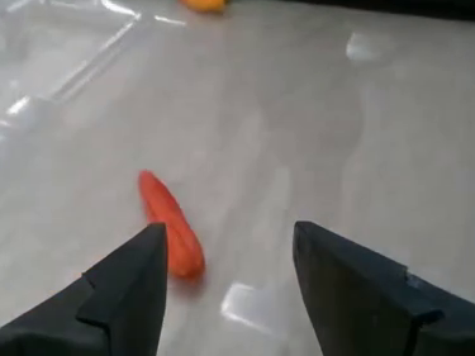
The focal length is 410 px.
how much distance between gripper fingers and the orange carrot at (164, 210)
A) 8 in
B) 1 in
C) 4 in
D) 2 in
D
